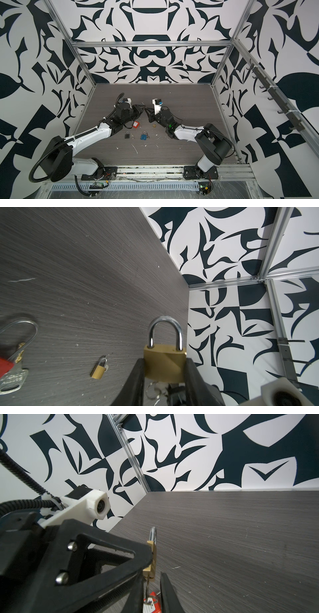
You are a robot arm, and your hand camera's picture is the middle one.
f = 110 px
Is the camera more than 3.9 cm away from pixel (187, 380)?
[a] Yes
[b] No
a
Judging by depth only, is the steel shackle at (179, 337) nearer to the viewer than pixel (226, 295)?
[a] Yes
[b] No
a
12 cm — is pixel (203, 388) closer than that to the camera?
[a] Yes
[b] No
a
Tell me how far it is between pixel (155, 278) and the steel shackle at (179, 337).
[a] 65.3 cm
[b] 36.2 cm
b
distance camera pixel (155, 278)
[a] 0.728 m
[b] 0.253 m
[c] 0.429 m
c
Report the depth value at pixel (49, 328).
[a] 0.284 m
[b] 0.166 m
b
